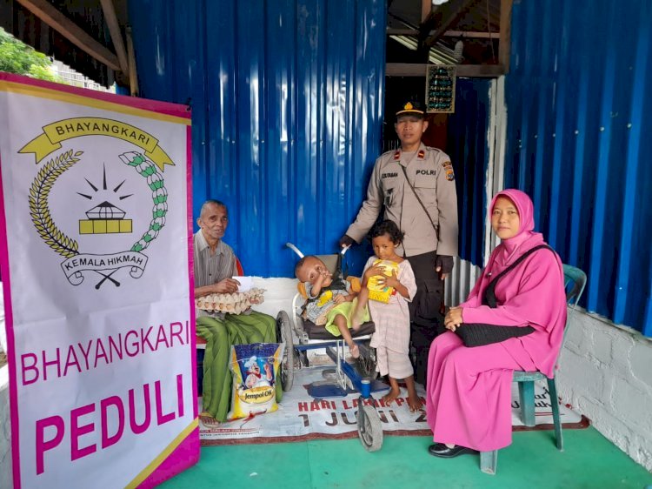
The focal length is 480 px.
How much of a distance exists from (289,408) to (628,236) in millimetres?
2434

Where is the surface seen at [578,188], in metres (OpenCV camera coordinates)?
(1.67, -0.37, 3.15)

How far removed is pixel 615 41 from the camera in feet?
9.34

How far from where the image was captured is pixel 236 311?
3.50 m

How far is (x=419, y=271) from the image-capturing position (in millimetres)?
3803

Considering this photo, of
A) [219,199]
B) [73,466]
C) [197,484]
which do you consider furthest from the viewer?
[219,199]

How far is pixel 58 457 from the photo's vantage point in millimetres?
2027

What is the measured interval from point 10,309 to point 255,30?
3116 mm

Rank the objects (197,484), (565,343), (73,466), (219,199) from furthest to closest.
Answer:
(219,199)
(565,343)
(197,484)
(73,466)

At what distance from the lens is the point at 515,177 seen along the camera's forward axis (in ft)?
13.1

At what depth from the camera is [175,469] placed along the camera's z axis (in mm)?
2576

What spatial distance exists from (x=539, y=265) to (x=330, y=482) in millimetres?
1613

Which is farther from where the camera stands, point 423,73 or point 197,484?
point 423,73

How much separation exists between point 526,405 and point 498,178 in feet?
6.58

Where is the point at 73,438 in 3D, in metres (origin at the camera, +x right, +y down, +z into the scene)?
(-1.10, 0.84, 2.08)

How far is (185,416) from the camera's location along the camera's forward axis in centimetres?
256

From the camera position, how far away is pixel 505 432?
2.58 metres

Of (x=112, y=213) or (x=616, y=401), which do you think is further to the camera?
(x=616, y=401)

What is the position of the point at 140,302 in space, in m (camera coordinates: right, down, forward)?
(-0.91, 0.28, 2.32)

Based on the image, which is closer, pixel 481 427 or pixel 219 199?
pixel 481 427

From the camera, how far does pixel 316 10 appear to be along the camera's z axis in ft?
13.6

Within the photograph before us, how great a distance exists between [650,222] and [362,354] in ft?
7.23

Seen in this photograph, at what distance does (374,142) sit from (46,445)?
3.35 meters
